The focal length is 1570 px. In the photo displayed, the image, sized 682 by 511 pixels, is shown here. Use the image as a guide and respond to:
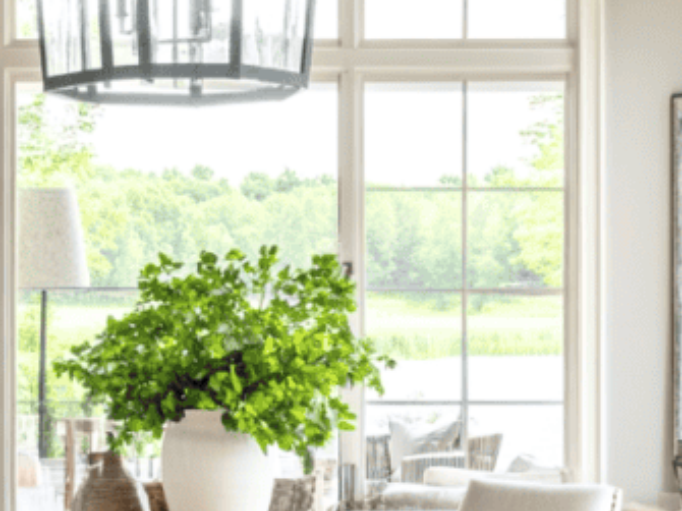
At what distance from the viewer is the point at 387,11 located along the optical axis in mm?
6804

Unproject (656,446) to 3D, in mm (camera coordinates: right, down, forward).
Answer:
(1292, 797, 6665)

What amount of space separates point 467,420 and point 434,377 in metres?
0.23

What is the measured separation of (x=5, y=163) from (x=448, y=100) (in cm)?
190

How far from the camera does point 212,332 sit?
258 cm

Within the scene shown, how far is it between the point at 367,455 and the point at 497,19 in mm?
1909

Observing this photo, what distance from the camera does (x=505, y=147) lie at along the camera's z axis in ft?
22.3

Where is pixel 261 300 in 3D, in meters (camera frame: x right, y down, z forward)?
(-0.13, 0.08, 2.65)

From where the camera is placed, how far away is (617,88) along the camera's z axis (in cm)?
674

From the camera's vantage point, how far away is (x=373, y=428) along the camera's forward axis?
670 centimetres

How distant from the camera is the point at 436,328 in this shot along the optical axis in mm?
6743

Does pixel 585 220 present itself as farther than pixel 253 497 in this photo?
Yes

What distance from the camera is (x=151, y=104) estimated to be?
3051mm

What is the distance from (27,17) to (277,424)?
177 inches

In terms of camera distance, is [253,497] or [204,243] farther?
[204,243]

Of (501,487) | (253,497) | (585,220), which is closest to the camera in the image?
(253,497)

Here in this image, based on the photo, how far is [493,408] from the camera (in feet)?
22.1

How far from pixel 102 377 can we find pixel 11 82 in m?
4.30

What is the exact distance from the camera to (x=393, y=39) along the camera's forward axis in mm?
6786

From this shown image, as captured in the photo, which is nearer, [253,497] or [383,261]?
[253,497]

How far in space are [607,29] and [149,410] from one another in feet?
14.9

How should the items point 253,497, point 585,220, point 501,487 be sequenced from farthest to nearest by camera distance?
point 585,220, point 501,487, point 253,497

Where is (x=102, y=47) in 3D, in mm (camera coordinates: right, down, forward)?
(-419, -366, 2765)
